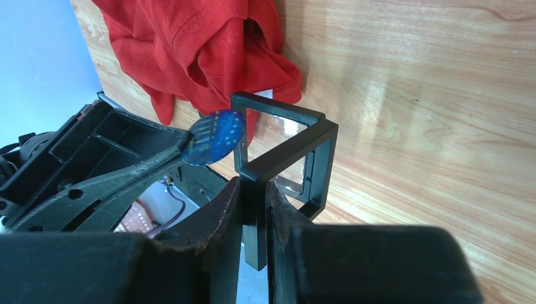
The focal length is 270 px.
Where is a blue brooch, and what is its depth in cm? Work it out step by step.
Position in the image: (213, 136)
Edge pixels: (185, 161), (240, 114)
Span in pixels = sqrt((240 - 185)^2 + (161 - 114)^2) = 72 px
Physical span: about 4.3 cm
Depth = focal length * physical span / span in pixels = 270 * 4.3 / 72 = 16.1 cm
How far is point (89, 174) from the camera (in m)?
0.190
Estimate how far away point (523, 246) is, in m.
0.171
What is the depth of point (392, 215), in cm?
23.1
